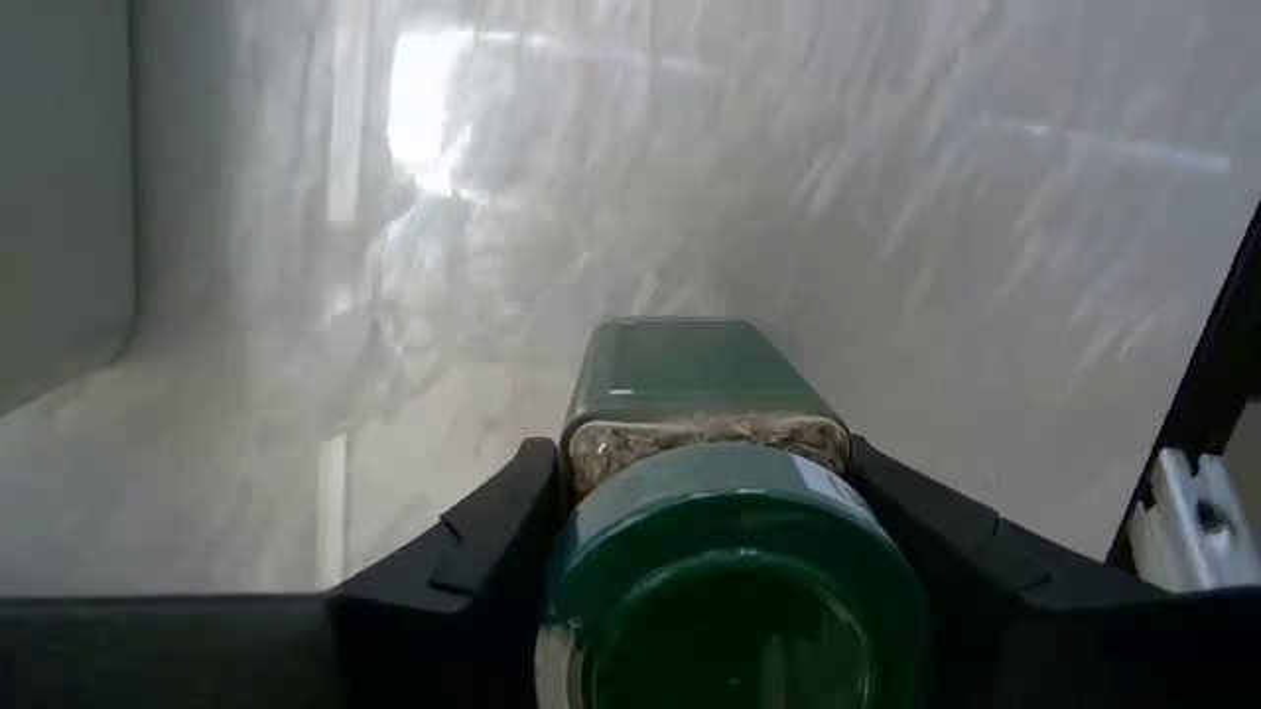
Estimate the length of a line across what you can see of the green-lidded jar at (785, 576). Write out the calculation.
True size ~ 3.7 cm
Edges: (550, 576), (913, 576)
Size in pixels = 913 - 550 = 363 px
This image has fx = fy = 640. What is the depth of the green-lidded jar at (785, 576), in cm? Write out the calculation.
Distance from the camera = focal length * true size / size in pixels = 640 * 3.7 / 363 = 6.5 cm
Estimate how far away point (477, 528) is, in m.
0.073
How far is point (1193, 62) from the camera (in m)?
0.157
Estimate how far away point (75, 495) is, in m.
0.174
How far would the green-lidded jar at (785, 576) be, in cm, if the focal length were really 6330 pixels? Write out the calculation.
Distance from the camera = focal length * true size / size in pixels = 6330 * 3.7 / 363 = 64.5 cm
